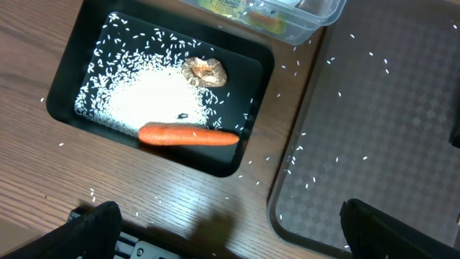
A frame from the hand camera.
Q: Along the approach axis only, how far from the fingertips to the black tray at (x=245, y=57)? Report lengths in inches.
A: 11.5 in in the pointing direction.
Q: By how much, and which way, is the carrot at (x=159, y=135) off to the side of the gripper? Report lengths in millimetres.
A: It comes to 99 mm left.
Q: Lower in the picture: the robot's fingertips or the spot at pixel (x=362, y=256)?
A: In the picture, the spot at pixel (x=362, y=256) appears lower than the robot's fingertips.
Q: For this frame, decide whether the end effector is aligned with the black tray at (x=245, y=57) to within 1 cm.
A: no
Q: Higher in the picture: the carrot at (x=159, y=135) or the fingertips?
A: The carrot at (x=159, y=135) is higher in the picture.
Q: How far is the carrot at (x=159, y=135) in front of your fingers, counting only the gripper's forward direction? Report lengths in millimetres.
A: About 212 mm, forward only.
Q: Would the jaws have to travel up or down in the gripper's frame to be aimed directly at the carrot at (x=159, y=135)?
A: Move the gripper down.
